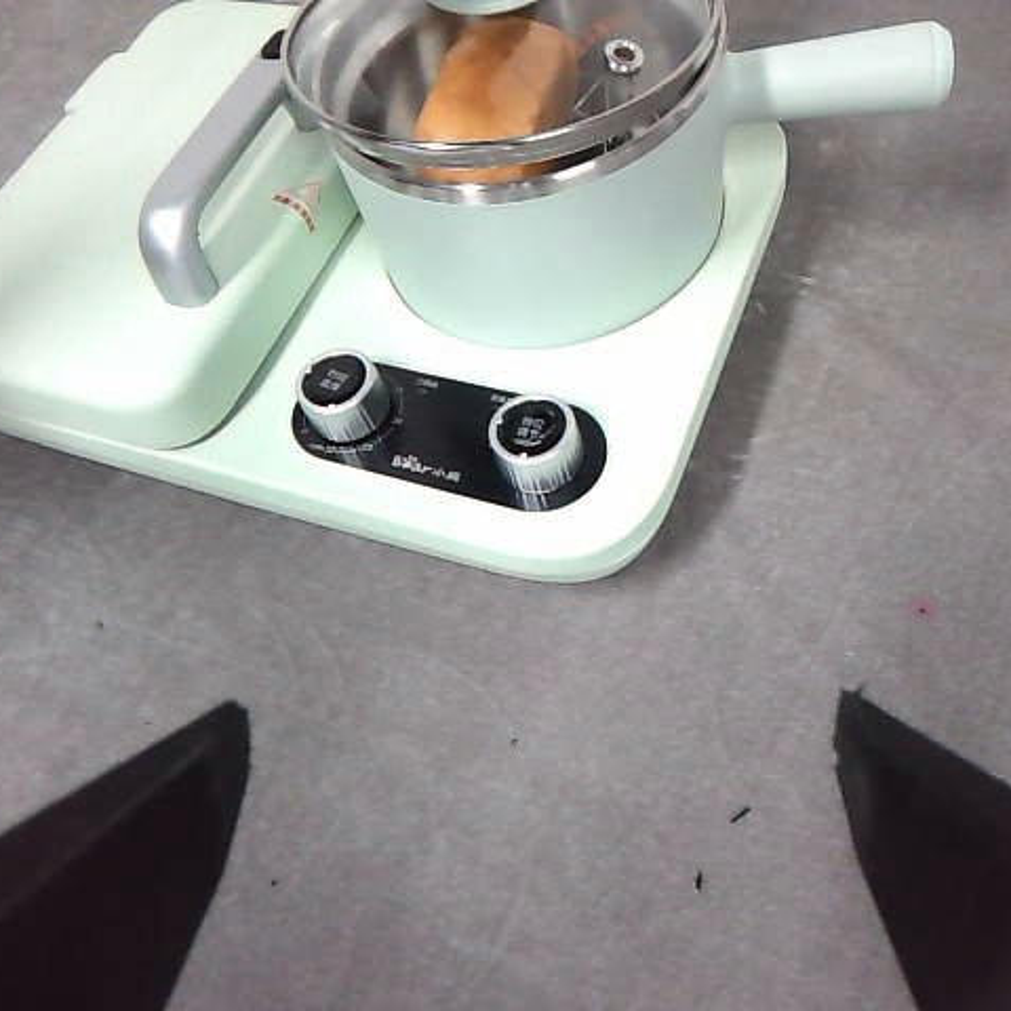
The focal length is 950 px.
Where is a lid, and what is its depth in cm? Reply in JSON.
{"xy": [346, 64], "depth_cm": 36.8}
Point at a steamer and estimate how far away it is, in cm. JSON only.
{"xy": [557, 232], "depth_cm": 34.1}
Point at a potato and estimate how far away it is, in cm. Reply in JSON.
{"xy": [493, 85], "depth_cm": 35.2}
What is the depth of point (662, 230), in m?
0.362
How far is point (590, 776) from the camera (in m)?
0.354
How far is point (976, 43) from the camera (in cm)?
52.4
